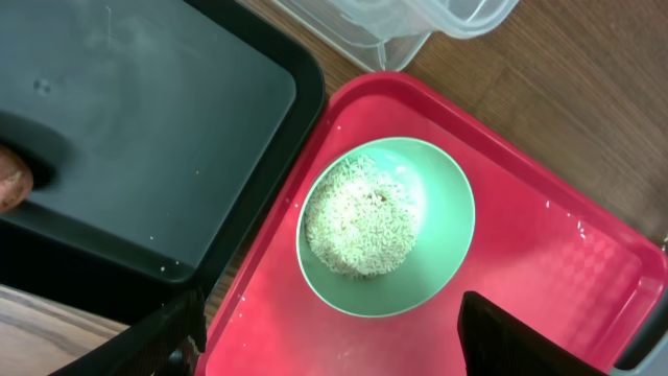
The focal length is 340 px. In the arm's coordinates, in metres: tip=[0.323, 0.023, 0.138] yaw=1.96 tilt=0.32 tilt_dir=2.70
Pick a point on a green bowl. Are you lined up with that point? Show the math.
Green bowl: pixel (445, 230)
Going straight down, the gripper lands at: (283, 190)
Offset right in the picture ≈ 0.112 m
Offset up in the picture ≈ -0.028 m
Picture right, in the arm's axes = (cos(yaw), sin(yaw)) = (cos(1.96), sin(1.96)) = (-0.379, 0.925)
Picture up, in the arm's axes = (-sin(yaw), cos(yaw)) = (-0.925, -0.379)
Move = offset right · picture right + offset up · picture up = 0.112 · (-0.379, 0.925) + (-0.028) · (-0.925, -0.379) = (-0.017, 0.114) m
Goal = tip + move = (0.323, 0.023) + (-0.017, 0.114) = (0.306, 0.137) m
Distance to move = √((-0.017)² + 0.114²) = 0.115 m
Lined up (within 0.02 m)? 0.115 ≥ 0.02, so no
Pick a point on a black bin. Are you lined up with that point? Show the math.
Black bin: pixel (136, 136)
Going straight down, the gripper lands at: (283, 190)
Offset right in the picture ≈ -0.087 m
Offset up in the picture ≈ 0.036 m
Picture right, in the arm's axes = (cos(yaw), sin(yaw)) = (cos(1.96), sin(1.96)) = (-0.379, 0.925)
Picture up, in the arm's axes = (-sin(yaw), cos(yaw)) = (-0.925, -0.379)
Move = offset right · picture right + offset up · picture up = -0.087 · (-0.379, 0.925) + 0.036 · (-0.925, -0.379) = (0.000, -0.094) m
Goal = tip + move = (0.323, 0.023) + (0.000, -0.094) = (0.323, -0.071) m
Distance to move = √(0.000² + (-0.094)²) = 0.094 m
Lined up (within 0.02 m)? 0.094 ≥ 0.02, so no
